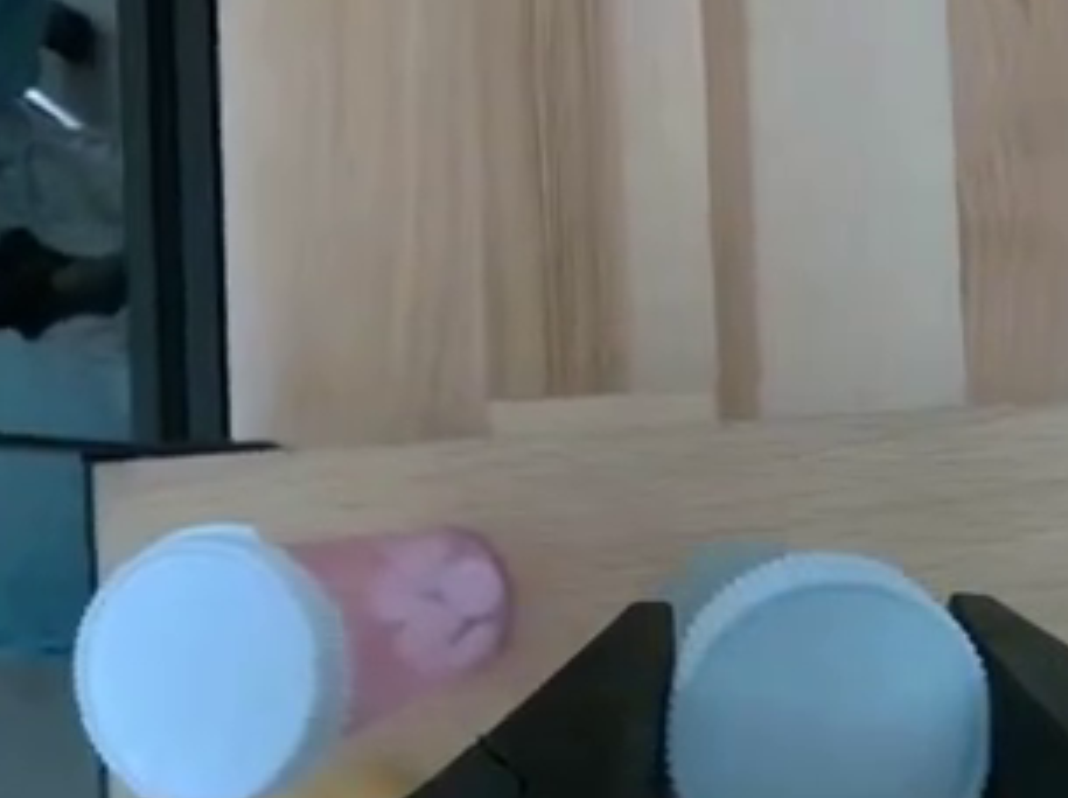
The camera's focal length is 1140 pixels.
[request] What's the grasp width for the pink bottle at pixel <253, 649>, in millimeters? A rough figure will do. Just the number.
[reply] 23
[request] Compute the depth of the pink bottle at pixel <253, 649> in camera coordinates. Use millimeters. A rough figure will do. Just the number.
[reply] 107
